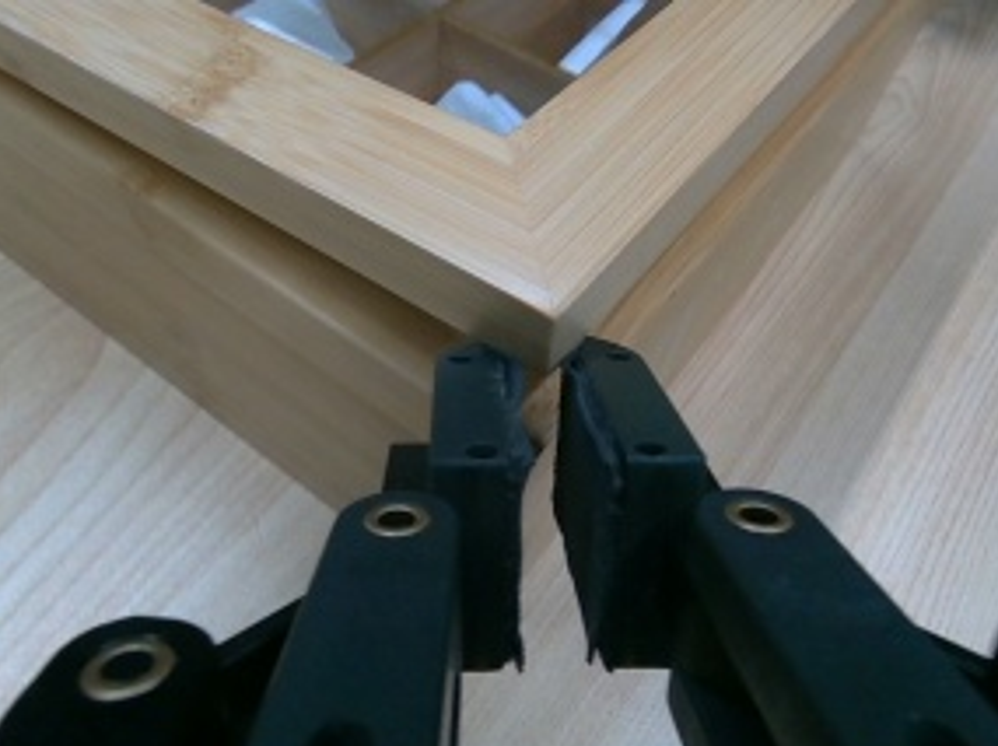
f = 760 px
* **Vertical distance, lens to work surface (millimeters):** 164
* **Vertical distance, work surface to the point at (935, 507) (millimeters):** 0
